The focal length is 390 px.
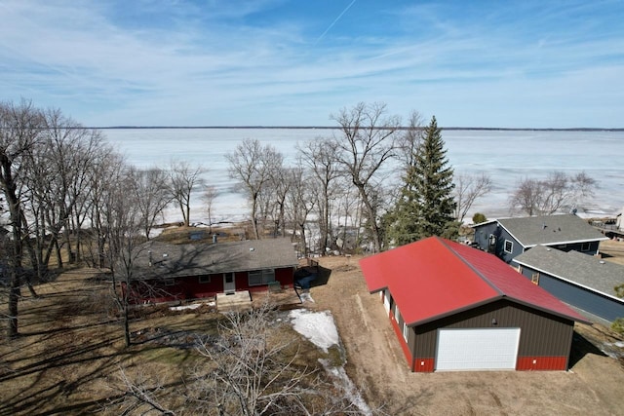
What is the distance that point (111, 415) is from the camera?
12984 mm

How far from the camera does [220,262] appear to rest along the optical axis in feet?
78.0

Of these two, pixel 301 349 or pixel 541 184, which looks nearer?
pixel 301 349

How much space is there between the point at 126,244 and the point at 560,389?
18.6 metres

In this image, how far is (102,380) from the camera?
1491cm

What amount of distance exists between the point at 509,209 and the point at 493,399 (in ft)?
147

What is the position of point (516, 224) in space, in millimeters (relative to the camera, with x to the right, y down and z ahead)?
(16527, 1341, 31734)

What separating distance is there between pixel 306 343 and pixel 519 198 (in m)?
42.8

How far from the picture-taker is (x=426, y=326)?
1514cm

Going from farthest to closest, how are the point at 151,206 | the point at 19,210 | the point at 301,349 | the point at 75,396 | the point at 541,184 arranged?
the point at 541,184 > the point at 151,206 > the point at 19,210 > the point at 301,349 > the point at 75,396

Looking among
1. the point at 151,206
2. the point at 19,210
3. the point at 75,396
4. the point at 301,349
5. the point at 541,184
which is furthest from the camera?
the point at 541,184

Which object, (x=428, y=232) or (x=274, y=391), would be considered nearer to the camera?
(x=274, y=391)

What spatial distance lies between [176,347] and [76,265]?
1890cm

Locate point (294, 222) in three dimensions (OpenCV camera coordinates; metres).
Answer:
(-1.73, 1.48, 39.66)

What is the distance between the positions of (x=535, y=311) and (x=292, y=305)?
12.0m

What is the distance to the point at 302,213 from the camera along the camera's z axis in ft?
146

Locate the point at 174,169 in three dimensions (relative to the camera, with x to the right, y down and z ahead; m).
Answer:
(-21.47, -6.07, 61.03)

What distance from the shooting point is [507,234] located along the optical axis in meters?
31.4

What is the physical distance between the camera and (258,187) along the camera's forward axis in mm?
39469

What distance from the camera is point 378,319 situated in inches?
799

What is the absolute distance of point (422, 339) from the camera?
15.2m

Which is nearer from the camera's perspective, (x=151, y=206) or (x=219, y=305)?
(x=219, y=305)

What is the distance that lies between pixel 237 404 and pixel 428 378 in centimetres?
754
